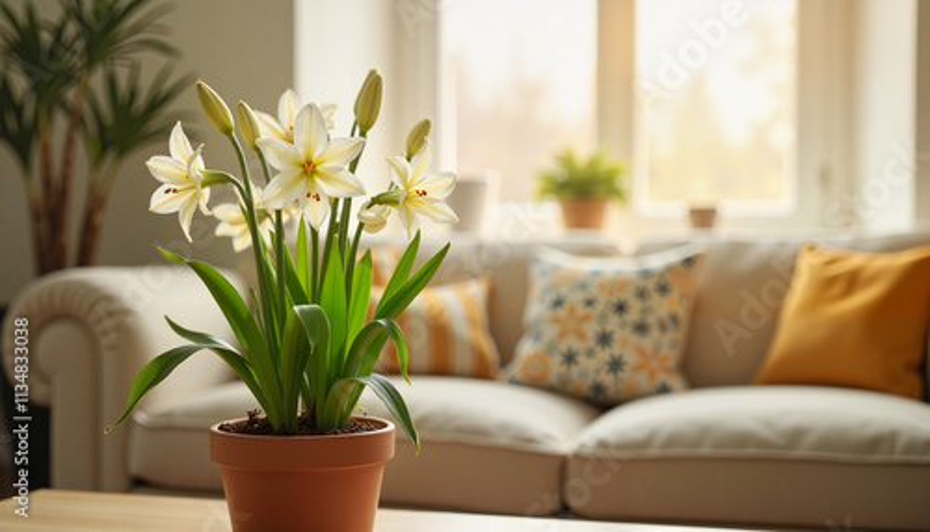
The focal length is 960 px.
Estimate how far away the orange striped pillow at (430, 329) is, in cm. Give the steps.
Edge pixels: (375, 366), (500, 366)
Real size ≈ 30.3 cm
Size in pixels = 500 - 375 = 125 px
Depth = focal length × real size / size in pixels = 960 × 30.3 / 125 = 232.7 cm
